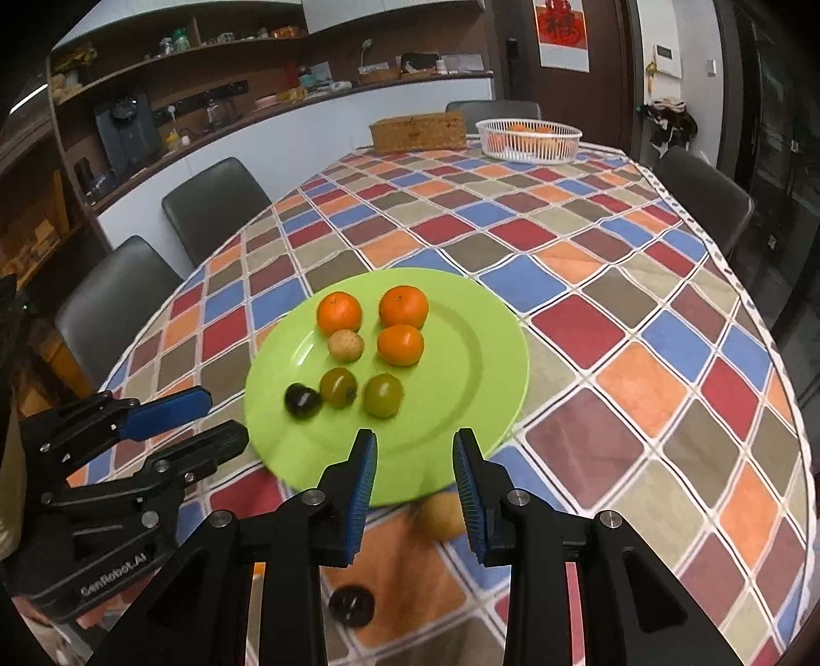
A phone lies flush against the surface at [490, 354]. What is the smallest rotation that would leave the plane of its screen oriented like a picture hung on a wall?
Approximately 74 deg
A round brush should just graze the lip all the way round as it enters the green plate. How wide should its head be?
Approximately 7.5 inches
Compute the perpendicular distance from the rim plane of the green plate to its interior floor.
Approximately 0.6 inches
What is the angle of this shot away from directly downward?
Approximately 46 deg
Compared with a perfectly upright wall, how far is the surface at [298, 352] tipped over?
Approximately 69 deg
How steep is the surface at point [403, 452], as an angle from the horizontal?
Approximately 23 deg
